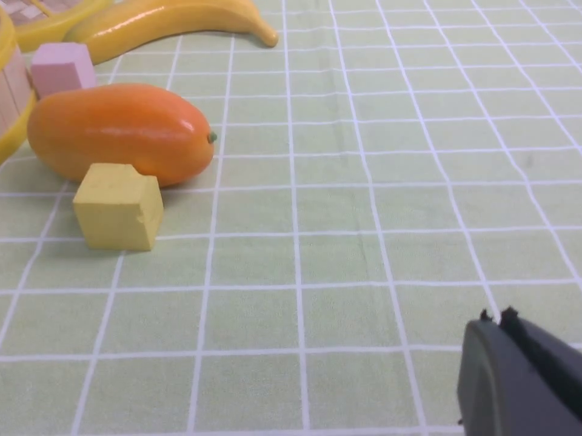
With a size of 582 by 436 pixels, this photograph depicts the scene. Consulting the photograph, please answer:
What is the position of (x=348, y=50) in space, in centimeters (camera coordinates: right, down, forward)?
(4.9, -14.5, 48.0)

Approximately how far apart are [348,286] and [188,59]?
11.32 inches

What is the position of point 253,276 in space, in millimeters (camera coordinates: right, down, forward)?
(-20, 31, 290)

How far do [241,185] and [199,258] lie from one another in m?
0.07

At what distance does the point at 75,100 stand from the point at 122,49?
18.0cm

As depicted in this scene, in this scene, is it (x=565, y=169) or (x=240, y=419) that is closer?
(x=240, y=419)

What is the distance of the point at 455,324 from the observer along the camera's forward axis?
26.3cm

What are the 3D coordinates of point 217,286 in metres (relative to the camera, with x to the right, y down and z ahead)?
(-0.038, 0.036, 0.286)

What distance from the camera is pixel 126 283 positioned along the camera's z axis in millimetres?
289

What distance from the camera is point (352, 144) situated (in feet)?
1.24

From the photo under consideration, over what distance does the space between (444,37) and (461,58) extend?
1.62 inches

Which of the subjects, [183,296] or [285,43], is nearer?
[183,296]

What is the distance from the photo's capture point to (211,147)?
13.09 inches

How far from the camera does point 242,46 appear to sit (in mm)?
494

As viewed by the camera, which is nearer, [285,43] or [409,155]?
[409,155]

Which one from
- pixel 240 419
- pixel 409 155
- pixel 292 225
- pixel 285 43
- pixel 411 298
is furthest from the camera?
pixel 285 43

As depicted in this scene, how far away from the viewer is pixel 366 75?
1.470 feet

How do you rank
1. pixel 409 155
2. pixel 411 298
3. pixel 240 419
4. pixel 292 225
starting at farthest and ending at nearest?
pixel 409 155 > pixel 292 225 > pixel 411 298 > pixel 240 419

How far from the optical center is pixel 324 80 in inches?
17.45

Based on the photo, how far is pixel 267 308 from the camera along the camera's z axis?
0.27 meters

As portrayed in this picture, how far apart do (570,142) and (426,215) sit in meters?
0.12

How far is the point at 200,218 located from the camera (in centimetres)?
32.6

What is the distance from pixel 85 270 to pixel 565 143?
1.010 feet
